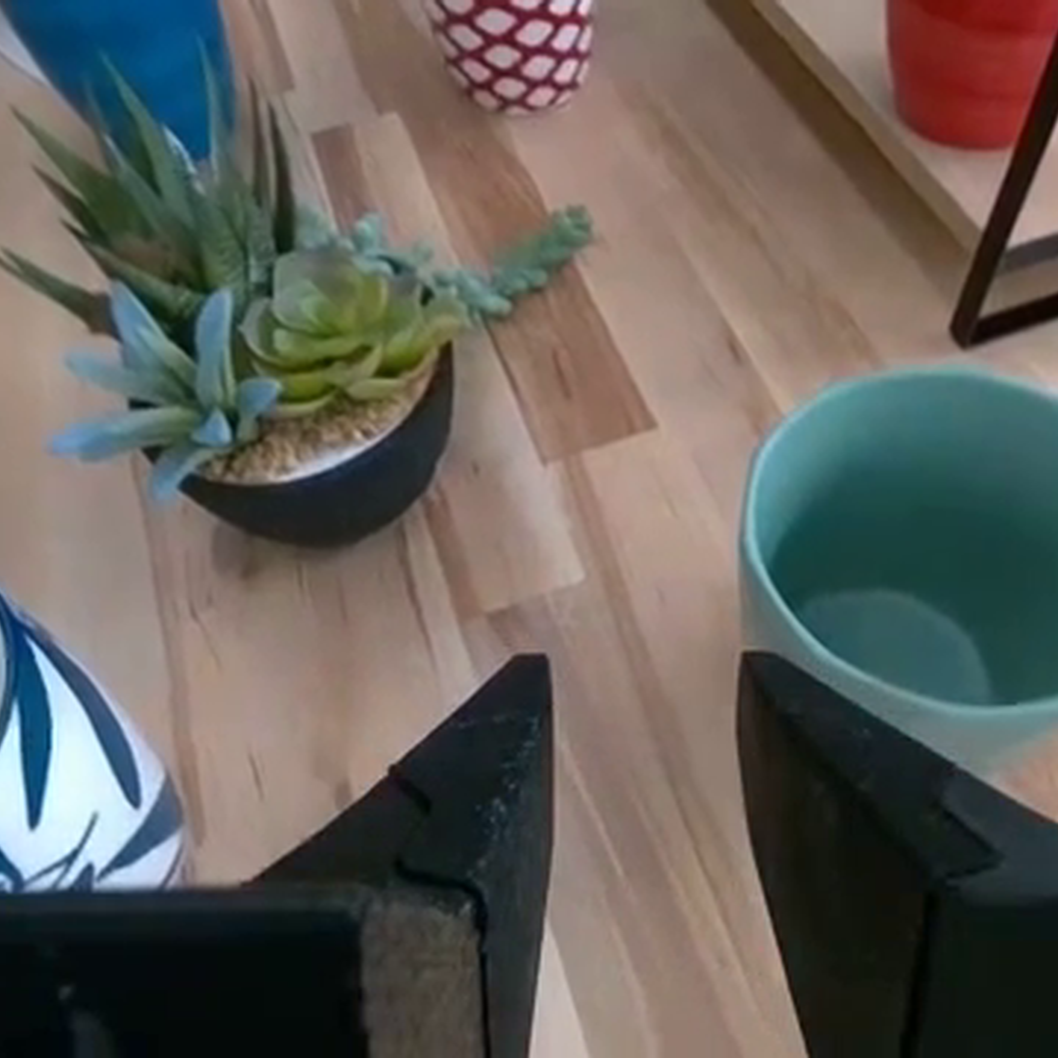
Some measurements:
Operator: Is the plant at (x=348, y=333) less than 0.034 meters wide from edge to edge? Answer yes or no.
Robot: No.
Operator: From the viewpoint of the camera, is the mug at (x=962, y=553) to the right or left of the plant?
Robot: right
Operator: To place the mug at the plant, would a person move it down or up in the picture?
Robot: up
